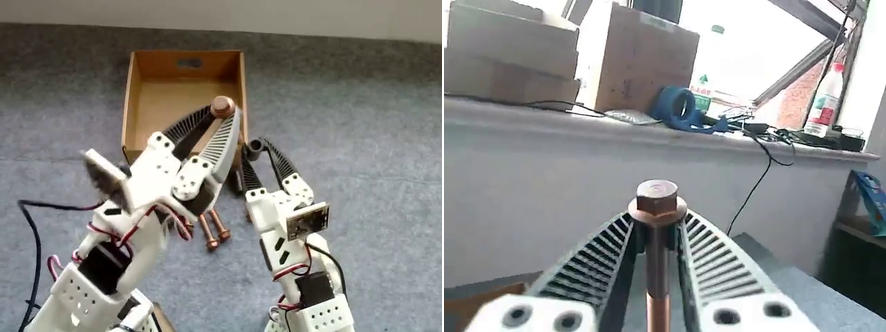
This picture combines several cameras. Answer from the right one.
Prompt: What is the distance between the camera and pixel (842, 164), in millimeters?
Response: Maybe 1054 millimeters.

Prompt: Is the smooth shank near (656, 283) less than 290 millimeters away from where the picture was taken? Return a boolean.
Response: true

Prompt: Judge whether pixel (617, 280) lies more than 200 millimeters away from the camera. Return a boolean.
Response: false

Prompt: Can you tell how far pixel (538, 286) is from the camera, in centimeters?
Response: 8.3 centimeters from the camera.

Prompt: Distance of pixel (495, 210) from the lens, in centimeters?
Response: It's about 43.2 centimeters away.

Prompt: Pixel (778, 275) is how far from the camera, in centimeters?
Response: Approximately 69.2 centimeters.

